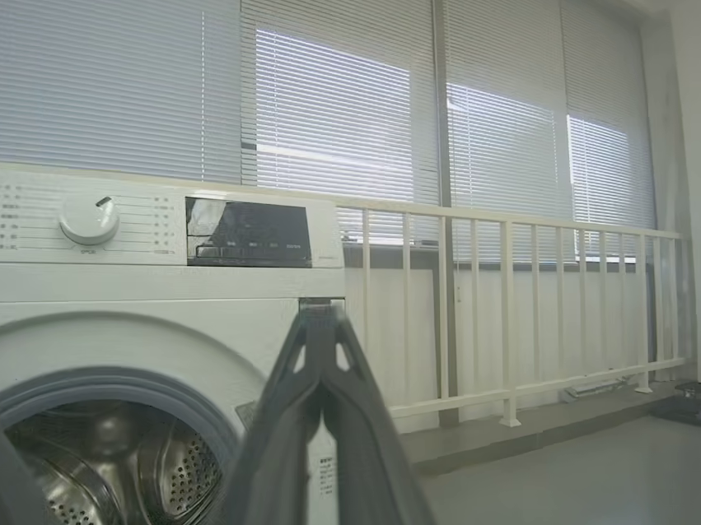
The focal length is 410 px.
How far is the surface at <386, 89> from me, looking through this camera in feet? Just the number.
5.5

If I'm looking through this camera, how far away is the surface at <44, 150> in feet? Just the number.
3.6

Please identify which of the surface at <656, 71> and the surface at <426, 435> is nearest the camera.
surface at <426, 435>

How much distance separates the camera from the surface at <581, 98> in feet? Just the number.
7.7

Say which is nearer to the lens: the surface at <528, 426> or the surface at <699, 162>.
surface at <528, 426>

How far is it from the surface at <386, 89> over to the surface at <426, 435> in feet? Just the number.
4.7

